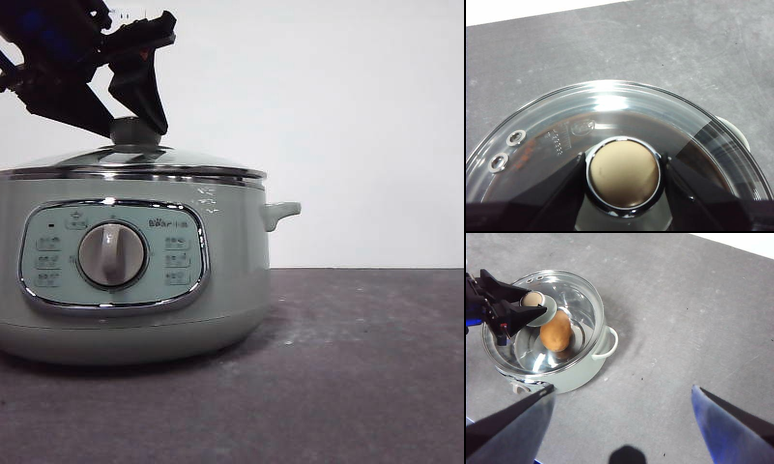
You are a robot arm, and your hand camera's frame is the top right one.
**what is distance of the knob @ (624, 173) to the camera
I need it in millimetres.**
around 117 millimetres

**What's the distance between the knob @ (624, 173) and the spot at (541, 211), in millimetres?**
around 49 millimetres

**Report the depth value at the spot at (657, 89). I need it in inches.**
around 8.0 inches

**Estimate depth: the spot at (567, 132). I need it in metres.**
around 0.182 metres

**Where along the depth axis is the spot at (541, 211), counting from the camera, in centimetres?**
around 7.9 centimetres

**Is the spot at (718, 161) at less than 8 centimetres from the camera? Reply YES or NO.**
NO

